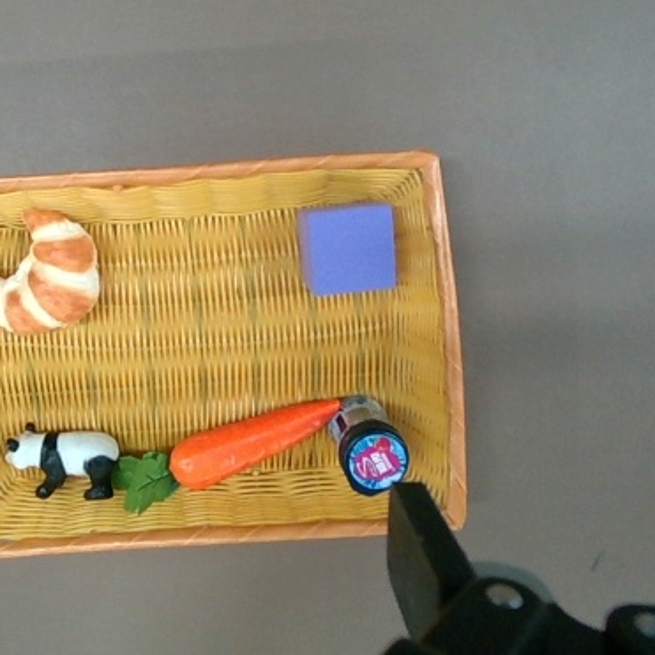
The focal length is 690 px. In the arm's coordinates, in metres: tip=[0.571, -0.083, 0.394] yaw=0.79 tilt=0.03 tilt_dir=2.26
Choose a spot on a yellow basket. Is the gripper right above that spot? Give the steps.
Yellow basket: at (207, 334)
Going straight down, the gripper lands at: (216, 313)
Gap right in the image ~ -0.009 m
Gap up in the image ~ -0.017 m
Image right, in the arm's axes = (cos(yaw), sin(yaw)) = (cos(0.79), sin(0.79)) = (0.704, 0.710)
Image up, in the arm's axes = (-sin(yaw), cos(yaw)) = (-0.710, 0.704)
Move = gap right * image right + gap up * image up = -0.009 * (0.704, 0.710) + (-0.017) * (-0.710, 0.704) = (0.006, -0.018) m
New position = tip + move = (0.571, -0.083) + (0.006, -0.018) = (0.577, -0.101) m
Distance to move = sqrt(0.006**2 + (-0.018)**2) = 0.019 m
Lined up (within 0.02 m)? 0.019 < 0.02, so yes
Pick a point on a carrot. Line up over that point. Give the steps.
Carrot: at (214, 454)
Going straight down, the gripper lands at: (216, 313)
Gap right in the image ~ -0.003 m
Gap up in the image ~ -0.107 m
Image right, in the arm's axes = (cos(yaw), sin(yaw)) = (cos(0.79), sin(0.79)) = (0.704, 0.710)
Image up, in the arm's axes = (-sin(yaw), cos(yaw)) = (-0.710, 0.704)
Move = gap right * image right + gap up * image up = -0.003 * (0.704, 0.710) + (-0.107) * (-0.710, 0.704) = (0.074, -0.077) m
New position = tip + move = (0.571, -0.083) + (0.074, -0.077) = (0.645, -0.160) m
Distance to move = sqrt(0.074**2 + (-0.077)**2) = 0.107 m
Lined up already (within 0.02 m)? 0.107 >= 0.02, so no
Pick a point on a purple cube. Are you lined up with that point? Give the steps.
Purple cube: at (348, 242)
Going straight down, the gripper lands at: (216, 313)
Gap right in the image ~ 0.095 m
Gap up in the image ~ 0.058 m
Image right, in the arm's axes = (cos(yaw), sin(yaw)) = (cos(0.79), sin(0.79)) = (0.704, 0.710)
Image up, in the arm's axes = (-sin(yaw), cos(yaw)) = (-0.710, 0.704)
Move = gap right * image right + gap up * image up = 0.095 * (0.704, 0.710) + 0.058 * (-0.710, 0.704) = (0.026, 0.108) m
New position = tip + move = (0.571, -0.083) + (0.026, 0.108) = (0.597, 0.025) m
Distance to move = sqrt(0.026**2 + 0.108**2) = 0.111 m
Lined up (within 0.02 m)? 0.111 >= 0.02, so no
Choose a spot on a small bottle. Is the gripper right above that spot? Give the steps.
Small bottle: at (371, 449)
Going straight down, the gripper lands at: (216, 313)
Gap right in the image ~ 0.108 m
Gap up in the image ~ -0.086 m
Image right, in the arm's axes = (cos(yaw), sin(yaw)) = (cos(0.79), sin(0.79)) = (0.704, 0.710)
Image up, in the arm's axes = (-sin(yaw), cos(yaw)) = (-0.710, 0.704)
Move = gap right * image right + gap up * image up = 0.108 * (0.704, 0.710) + (-0.086) * (-0.710, 0.704) = (0.137, 0.016) m
New position = tip + move = (0.571, -0.083) + (0.137, 0.016) = (0.708, -0.067) m
Distance to move = sqrt(0.137**2 + 0.016**2) = 0.138 m
Lined up (within 0.02 m)? 0.138 >= 0.02, so no
